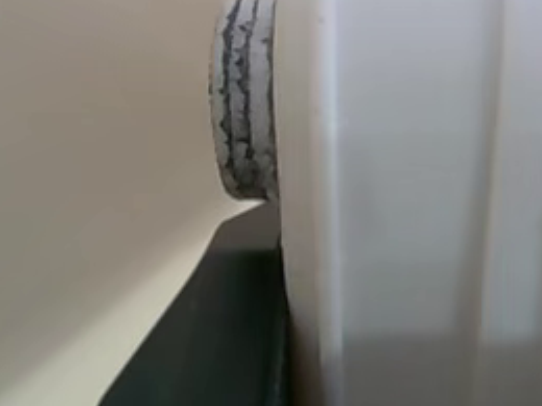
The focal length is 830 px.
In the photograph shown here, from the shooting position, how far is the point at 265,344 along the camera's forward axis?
0.063 meters

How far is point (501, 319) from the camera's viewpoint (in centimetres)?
6.1

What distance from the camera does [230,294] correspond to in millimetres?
69

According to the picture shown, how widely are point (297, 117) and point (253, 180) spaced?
0.50 inches

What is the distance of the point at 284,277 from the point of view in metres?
0.070

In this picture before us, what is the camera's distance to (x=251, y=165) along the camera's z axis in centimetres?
7.1

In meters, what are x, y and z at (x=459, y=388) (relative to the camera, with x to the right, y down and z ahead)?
(0.015, 0.014, 0.063)

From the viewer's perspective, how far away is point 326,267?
0.061 meters

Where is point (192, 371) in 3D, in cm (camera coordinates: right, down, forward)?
(-0.6, 1.2, 6.2)

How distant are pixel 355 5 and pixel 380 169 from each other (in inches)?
0.47

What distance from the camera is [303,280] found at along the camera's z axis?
6.3cm

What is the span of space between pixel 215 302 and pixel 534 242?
2.6cm

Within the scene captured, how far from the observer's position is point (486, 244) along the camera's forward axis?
5.9 centimetres

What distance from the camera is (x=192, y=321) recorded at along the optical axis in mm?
66

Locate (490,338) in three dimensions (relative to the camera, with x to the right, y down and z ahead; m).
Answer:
(0.017, 0.010, 0.061)
